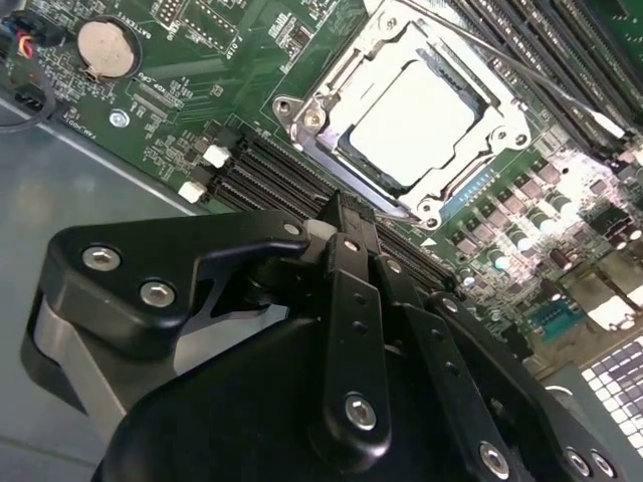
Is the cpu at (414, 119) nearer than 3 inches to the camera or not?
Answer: Nope
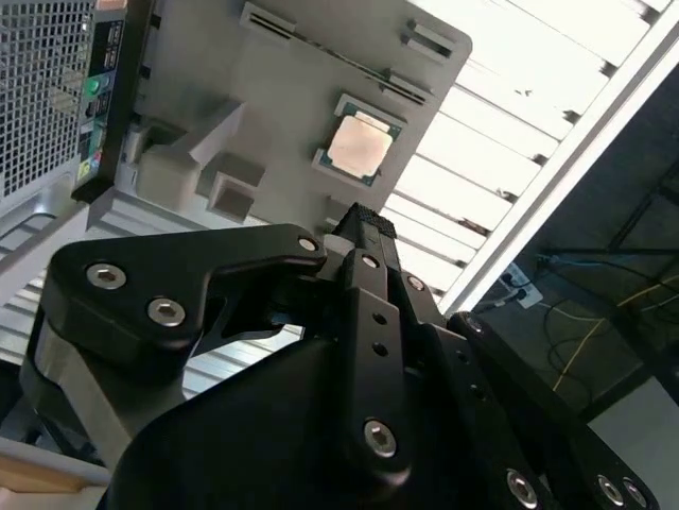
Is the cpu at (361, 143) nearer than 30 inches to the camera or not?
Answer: Yep
